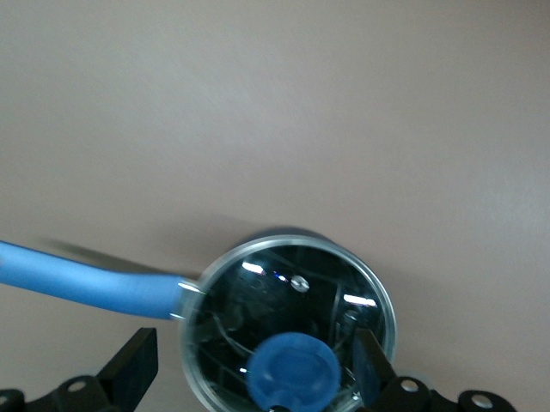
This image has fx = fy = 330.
**3.4 centimetres forward along the gripper axis — would that still leave it short of the blue knob at (293, 372)?**
Yes

**Tell me the sideways offset of the blue knob at (293, 372) relative to the end effector. Measure in cm.**
right by 2.1

**I'm the arm. In my wrist camera, how far is the blue knob at (293, 372) above or below where I'm pointing? Measure in cm.**
down by 5.0

